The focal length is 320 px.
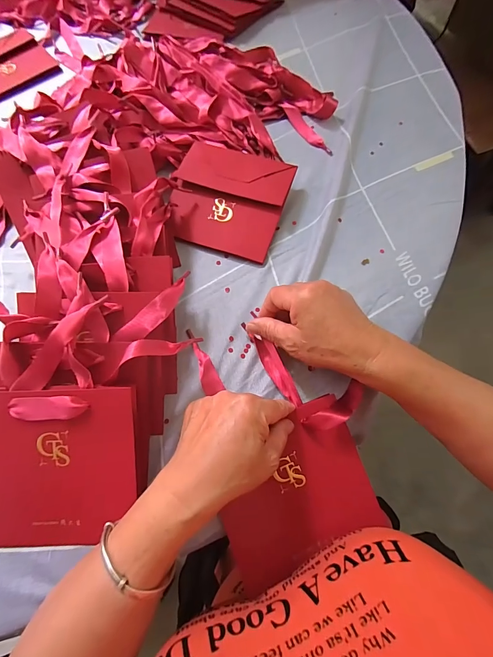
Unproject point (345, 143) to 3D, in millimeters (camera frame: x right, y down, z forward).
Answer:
(136, -256, 455)

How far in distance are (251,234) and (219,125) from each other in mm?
180

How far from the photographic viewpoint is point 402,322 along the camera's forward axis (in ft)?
1.174

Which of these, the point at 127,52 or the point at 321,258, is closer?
the point at 321,258

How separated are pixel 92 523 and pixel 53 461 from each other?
2.54 inches

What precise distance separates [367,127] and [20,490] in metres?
0.606

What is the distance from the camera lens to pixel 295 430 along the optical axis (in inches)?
11.72

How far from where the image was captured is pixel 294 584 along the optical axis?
234mm

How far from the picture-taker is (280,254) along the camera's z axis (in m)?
0.390

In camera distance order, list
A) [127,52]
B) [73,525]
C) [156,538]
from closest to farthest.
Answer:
[156,538], [73,525], [127,52]

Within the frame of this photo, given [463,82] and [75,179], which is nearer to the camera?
[75,179]

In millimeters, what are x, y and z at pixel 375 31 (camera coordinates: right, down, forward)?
(221, -511, 574)

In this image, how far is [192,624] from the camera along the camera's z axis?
22.3 cm

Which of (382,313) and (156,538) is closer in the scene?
(156,538)

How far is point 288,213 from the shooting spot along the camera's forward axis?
41.4 centimetres

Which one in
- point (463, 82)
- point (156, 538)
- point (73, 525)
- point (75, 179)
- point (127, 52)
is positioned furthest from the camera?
point (463, 82)

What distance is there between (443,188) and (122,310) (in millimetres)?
441

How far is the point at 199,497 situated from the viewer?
0.703 feet

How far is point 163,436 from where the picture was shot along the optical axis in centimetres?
30.8

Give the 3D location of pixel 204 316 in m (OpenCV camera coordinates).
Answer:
(-0.047, -0.013, 0.357)

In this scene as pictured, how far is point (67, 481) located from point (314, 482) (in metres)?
0.220

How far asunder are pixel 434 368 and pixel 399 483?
1.063 meters

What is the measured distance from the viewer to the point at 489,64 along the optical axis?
42.76 inches
